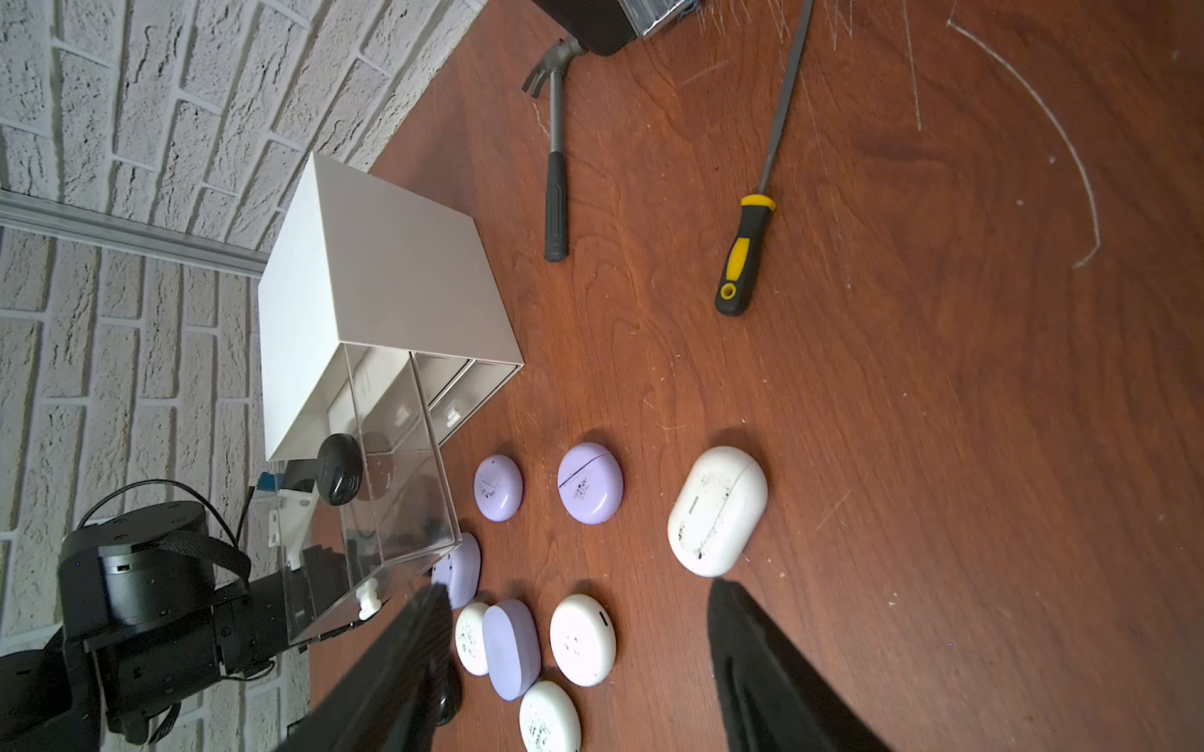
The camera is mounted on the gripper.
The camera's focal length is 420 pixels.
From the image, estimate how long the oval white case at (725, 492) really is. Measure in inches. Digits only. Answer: 2.5
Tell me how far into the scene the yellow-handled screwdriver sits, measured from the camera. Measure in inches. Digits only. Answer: 8.9
